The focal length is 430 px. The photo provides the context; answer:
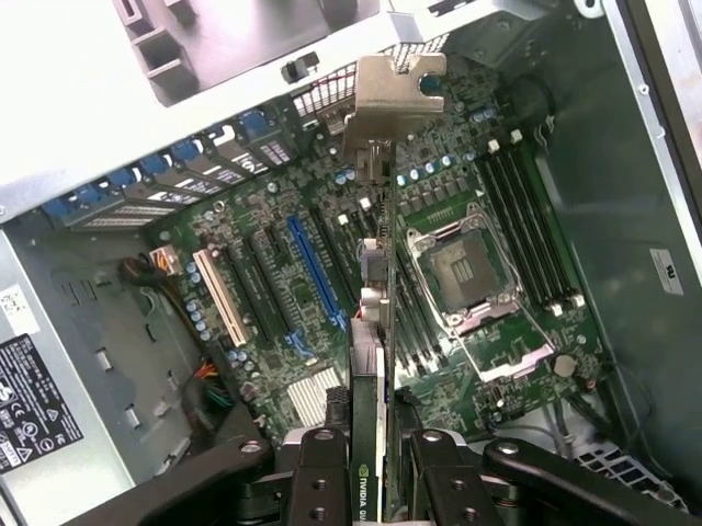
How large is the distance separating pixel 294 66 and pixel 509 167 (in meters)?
0.222

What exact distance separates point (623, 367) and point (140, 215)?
16.02 inches

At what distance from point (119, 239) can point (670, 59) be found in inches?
14.29

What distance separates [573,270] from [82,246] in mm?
380

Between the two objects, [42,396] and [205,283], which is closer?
[42,396]

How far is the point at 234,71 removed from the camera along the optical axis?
36.9 cm

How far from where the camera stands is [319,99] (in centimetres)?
29.8

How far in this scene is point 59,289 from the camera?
0.242m

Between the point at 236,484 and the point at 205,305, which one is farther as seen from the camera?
the point at 205,305

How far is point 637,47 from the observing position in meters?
0.212

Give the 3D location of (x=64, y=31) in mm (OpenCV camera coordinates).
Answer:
(-244, -203, 365)

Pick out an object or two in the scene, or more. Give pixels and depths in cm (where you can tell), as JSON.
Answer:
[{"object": "gpu", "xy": [380, 329]}, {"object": "open processor socket", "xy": [467, 270], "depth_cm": 37.0}, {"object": "motherboard", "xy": [306, 263], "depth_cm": 36.2}]

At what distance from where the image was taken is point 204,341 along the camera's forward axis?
37.1 centimetres

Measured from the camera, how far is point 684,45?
33.2cm

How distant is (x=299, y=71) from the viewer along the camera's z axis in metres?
0.211

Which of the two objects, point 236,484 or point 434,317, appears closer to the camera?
point 236,484

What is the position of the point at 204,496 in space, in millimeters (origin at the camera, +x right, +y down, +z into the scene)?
(-29, 46, 86)

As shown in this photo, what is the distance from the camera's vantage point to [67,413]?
0.229m
